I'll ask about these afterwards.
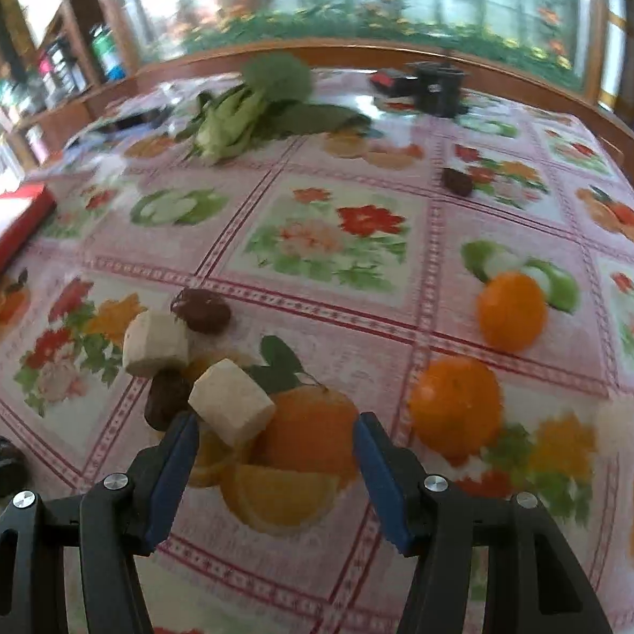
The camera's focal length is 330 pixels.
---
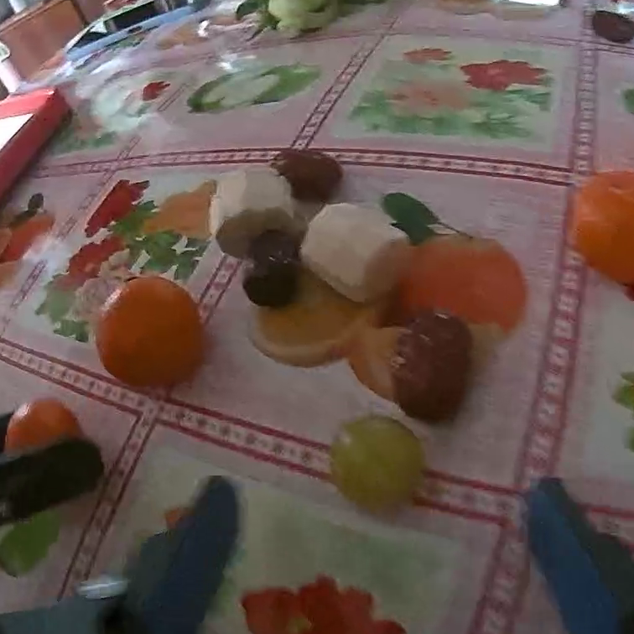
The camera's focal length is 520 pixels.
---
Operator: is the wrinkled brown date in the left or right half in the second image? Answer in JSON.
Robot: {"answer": "right"}
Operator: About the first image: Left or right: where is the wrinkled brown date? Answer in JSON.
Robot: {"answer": "left"}
